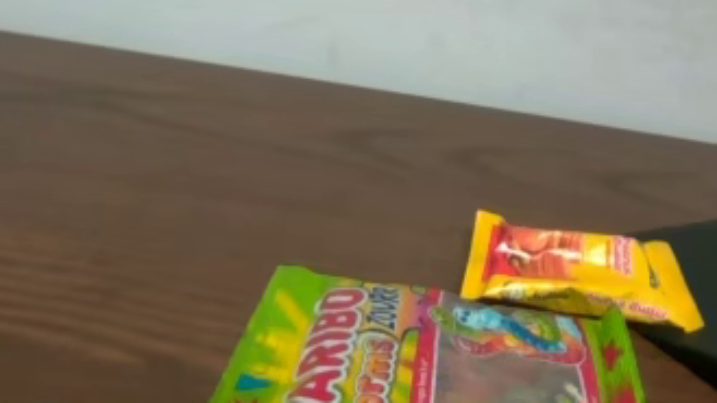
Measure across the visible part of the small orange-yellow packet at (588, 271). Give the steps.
Actual size ≈ 12.1 cm
Endpoints: (470, 253), (687, 287)
Apparent size = √((687 − 470)² + (287 − 253)²) = 220 px
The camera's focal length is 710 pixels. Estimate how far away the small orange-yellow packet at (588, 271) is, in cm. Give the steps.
Distance from the camera = focal length × actual size ÷ apparent size = 710 × 12.1 ÷ 220 = 39.0 cm
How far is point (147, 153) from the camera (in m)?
0.474
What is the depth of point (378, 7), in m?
0.581
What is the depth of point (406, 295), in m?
0.358
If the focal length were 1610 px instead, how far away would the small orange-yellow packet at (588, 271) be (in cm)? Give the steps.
Distance from the camera = focal length × actual size ÷ apparent size = 1610 × 12.1 ÷ 220 = 88.5 cm
